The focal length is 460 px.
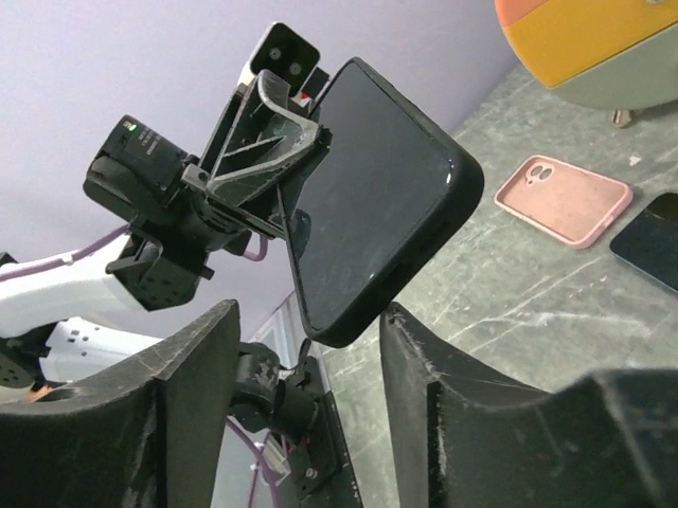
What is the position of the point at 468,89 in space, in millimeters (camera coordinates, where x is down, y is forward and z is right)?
(-267, 746, 210)

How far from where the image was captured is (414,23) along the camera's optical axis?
0.687m

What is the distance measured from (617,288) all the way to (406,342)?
1.215 ft

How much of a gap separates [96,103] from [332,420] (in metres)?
0.564

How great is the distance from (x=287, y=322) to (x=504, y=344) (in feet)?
1.460

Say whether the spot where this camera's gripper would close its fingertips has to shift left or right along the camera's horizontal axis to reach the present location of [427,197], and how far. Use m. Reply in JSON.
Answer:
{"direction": "right", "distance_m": 0.034}

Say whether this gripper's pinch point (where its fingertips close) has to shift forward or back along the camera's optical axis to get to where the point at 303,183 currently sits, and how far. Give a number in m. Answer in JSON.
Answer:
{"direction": "forward", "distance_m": 0.063}

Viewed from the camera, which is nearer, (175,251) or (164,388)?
(164,388)

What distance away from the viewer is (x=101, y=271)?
39.6 centimetres

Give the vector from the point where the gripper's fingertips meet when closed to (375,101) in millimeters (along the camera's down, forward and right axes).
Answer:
(-80, 37, 24)

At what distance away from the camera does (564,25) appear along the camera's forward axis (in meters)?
0.409

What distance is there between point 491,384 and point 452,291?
48.3cm

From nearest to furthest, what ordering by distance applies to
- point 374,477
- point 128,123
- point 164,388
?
point 164,388
point 128,123
point 374,477

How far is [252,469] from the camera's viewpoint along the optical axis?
0.644m

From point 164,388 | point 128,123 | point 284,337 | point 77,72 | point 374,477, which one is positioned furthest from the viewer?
point 284,337

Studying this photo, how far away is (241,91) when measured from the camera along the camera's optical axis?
12.04 inches

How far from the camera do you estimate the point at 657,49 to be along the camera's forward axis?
401 mm

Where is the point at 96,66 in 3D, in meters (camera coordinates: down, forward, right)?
(-0.270, 0.645, -0.347)

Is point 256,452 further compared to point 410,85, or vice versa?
point 410,85

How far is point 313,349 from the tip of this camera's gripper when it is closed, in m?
0.580

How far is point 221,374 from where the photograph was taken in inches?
4.93

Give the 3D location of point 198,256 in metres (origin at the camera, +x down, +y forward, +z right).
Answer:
(0.002, 0.394, -0.121)

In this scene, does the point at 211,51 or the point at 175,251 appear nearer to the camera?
the point at 175,251

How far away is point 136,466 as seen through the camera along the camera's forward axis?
0.070m

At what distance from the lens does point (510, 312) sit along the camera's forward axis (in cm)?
46.9

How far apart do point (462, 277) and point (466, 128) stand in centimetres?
29.2

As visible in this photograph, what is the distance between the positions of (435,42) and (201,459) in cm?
72.9
